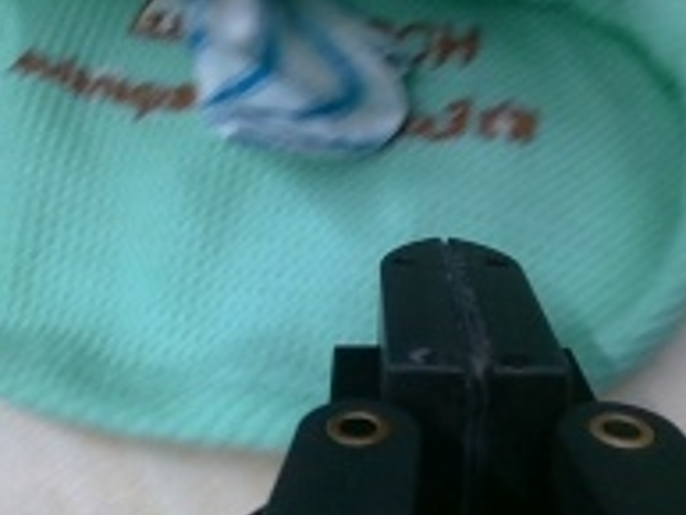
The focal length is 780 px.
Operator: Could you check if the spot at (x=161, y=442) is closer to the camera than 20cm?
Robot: yes
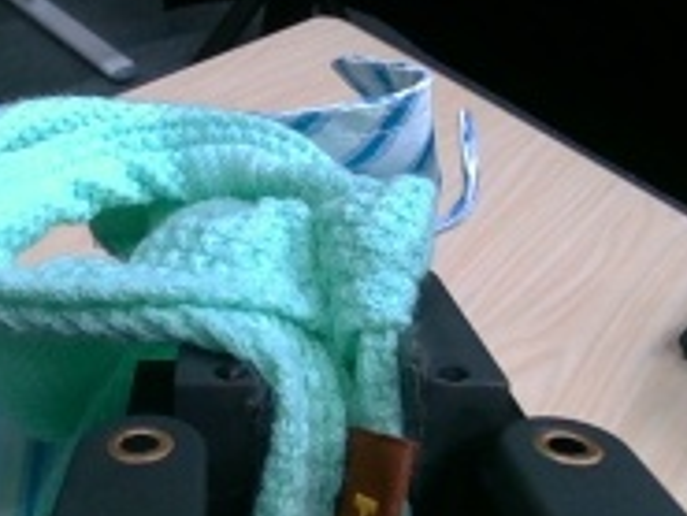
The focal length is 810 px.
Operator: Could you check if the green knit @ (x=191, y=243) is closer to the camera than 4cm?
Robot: no
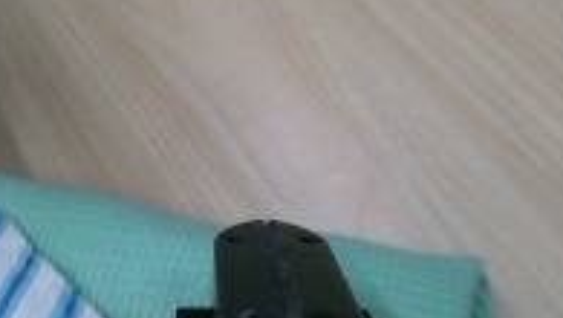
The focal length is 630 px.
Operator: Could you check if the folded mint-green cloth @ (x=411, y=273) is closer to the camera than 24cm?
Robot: yes
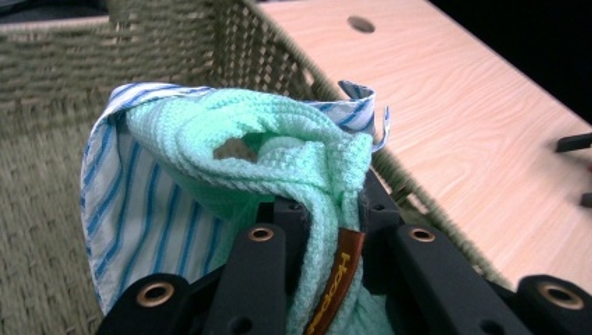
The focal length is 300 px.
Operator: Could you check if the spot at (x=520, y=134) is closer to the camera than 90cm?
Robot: yes
